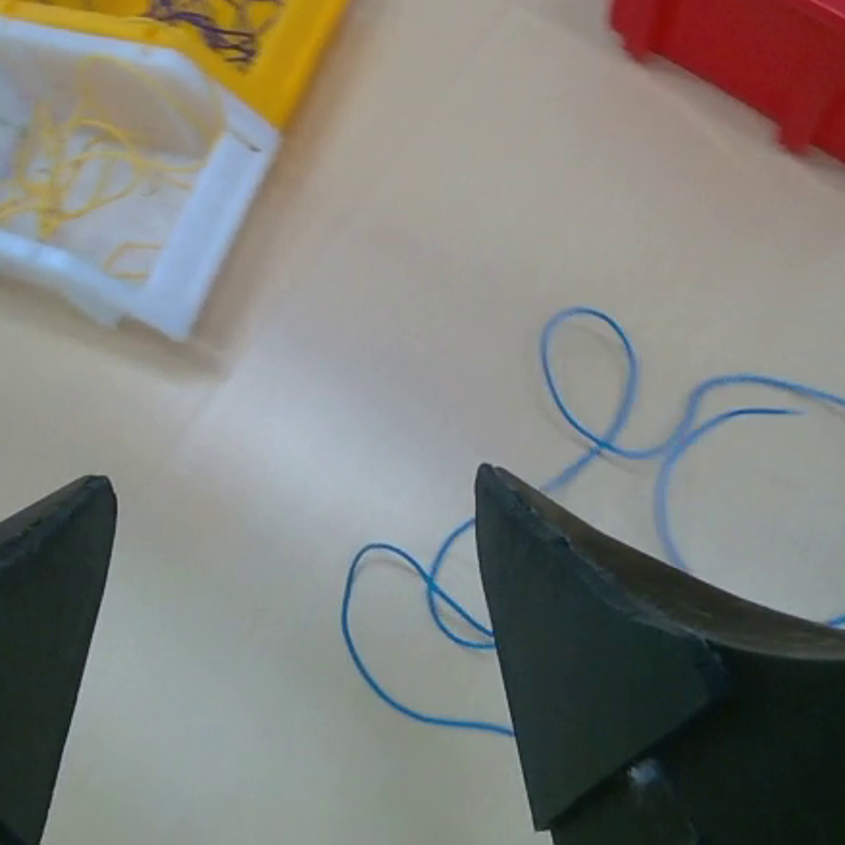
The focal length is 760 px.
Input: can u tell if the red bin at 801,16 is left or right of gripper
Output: right
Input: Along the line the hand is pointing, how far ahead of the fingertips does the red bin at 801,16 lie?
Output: approx. 22.4 centimetres
